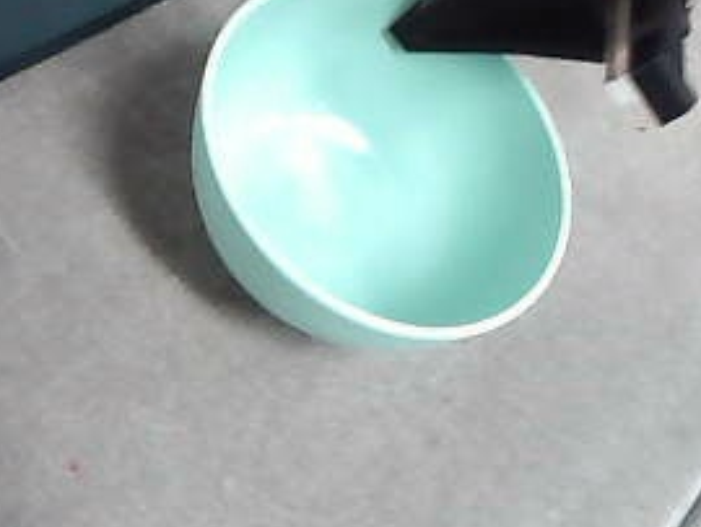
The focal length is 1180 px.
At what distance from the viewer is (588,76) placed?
49.1cm

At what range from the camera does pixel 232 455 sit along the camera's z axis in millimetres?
351

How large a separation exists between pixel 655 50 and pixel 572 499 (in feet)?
0.502

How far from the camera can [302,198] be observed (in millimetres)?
398

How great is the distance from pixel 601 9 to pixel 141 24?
15.7 cm

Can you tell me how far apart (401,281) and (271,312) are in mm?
45

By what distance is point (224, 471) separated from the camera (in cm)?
34.7

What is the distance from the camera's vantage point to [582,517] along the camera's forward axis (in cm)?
39.2

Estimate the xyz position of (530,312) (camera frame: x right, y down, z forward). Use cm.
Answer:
(6.5, 1.8, 42.3)

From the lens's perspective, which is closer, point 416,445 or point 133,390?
point 133,390

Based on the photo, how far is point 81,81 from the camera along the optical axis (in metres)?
0.386

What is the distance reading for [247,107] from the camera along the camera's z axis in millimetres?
379

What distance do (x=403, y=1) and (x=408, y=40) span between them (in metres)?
0.013

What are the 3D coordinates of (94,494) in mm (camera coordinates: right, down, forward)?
(-71, 64, 329)

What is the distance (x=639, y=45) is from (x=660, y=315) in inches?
5.71

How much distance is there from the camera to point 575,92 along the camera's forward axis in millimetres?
483

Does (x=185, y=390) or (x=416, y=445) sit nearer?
(x=185, y=390)

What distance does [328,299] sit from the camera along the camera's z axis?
1.054 ft

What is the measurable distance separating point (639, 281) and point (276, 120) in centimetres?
15.8

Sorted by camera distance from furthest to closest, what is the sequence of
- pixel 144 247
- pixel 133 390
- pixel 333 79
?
pixel 333 79
pixel 144 247
pixel 133 390

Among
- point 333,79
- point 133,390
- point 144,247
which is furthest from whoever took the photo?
point 333,79

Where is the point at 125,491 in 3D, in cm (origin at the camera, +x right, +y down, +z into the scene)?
(-6.3, 6.4, 33.3)
